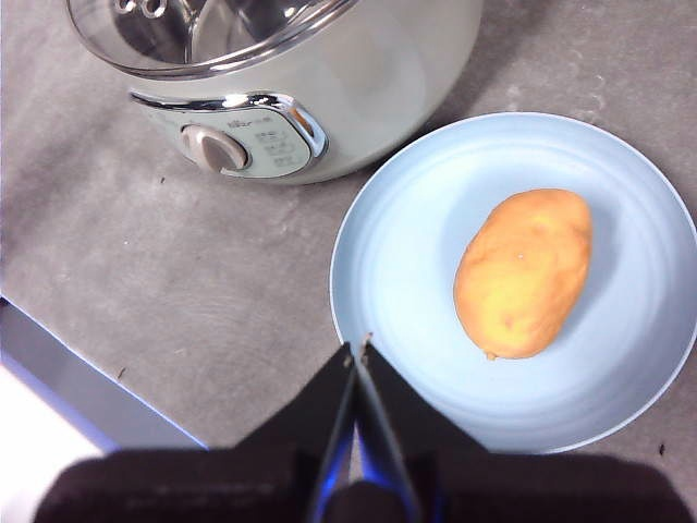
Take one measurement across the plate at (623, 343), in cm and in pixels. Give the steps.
Real span ≈ 19.8 cm
Edge pixels: (382, 166), (671, 379)
Apparent span = √((671 − 382)² + (379 − 166)²) = 359 px
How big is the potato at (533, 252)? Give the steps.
Real span ≈ 9.2 cm
Edge pixels: (480, 348), (568, 190)
Apparent span = √((568 − 480)² + (348 − 190)²) = 181 px
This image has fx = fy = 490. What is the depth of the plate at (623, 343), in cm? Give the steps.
Depth = focal length × real span / apparent span = 490 × 19.8 / 359 = 27.0 cm
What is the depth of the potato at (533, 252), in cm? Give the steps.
Depth = focal length × real span / apparent span = 490 × 9.2 / 181 = 24.9 cm
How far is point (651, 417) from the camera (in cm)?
25.2
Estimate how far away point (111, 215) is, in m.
0.422
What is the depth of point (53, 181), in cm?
46.0
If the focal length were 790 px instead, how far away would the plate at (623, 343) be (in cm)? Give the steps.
Depth = focal length × real span / apparent span = 790 × 19.8 / 359 = 43.6 cm
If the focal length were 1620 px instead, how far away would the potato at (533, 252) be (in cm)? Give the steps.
Depth = focal length × real span / apparent span = 1620 × 9.2 / 181 = 82.3 cm
